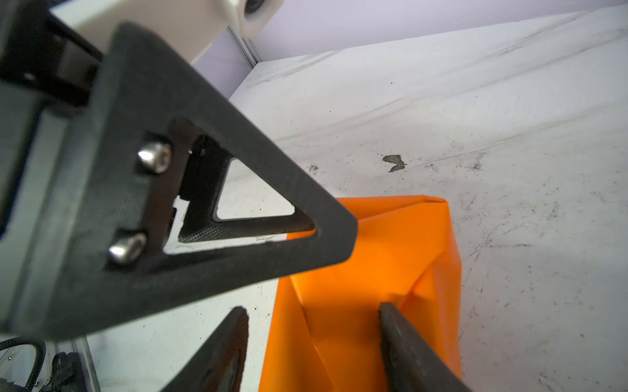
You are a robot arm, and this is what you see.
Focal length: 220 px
* **more distant: point [531, 212] or point [260, 342]:** point [260, 342]
* **point [78, 51] distance from lens:** 6 centimetres
* **less depth (point [251, 18] vs point [442, 17]):** point [251, 18]
* **point [531, 212] to point [392, 371] dist:** 22 centimetres
* **camera proximity point [392, 371] vs point [549, 100]:** point [392, 371]
